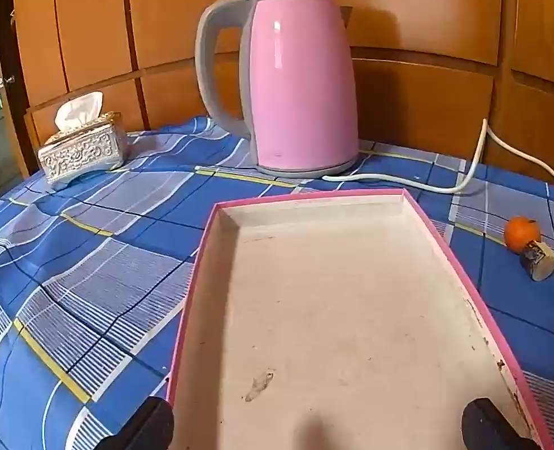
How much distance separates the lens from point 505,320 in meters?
0.21

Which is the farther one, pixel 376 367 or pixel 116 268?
pixel 116 268

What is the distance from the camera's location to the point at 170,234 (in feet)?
1.20

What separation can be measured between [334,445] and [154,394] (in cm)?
11.6

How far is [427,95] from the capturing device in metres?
0.48

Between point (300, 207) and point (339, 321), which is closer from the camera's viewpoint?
point (339, 321)

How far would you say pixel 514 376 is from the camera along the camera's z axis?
142 mm

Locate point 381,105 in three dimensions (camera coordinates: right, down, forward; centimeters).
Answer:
(16.3, -20.3, 53.1)

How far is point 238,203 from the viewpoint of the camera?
0.34m

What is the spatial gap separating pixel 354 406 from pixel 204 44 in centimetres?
39.6

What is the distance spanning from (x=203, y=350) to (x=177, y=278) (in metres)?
0.10

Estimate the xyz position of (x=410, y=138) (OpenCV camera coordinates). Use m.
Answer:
(0.212, -0.149, 0.530)

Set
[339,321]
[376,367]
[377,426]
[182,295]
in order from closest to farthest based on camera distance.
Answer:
[377,426] → [376,367] → [339,321] → [182,295]

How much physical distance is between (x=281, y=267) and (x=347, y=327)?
0.08 m

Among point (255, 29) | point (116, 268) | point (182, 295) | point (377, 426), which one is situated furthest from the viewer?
point (255, 29)

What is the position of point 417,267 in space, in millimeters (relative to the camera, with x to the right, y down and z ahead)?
(114, 33, 267)

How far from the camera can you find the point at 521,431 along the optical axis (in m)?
0.12

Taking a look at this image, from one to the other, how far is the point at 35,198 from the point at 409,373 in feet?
2.40

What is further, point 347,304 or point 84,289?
point 84,289

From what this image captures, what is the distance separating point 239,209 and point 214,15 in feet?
0.78

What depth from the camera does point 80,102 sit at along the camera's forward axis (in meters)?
0.59

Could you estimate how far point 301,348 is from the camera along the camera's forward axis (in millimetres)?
211

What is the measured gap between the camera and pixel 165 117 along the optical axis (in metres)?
0.80
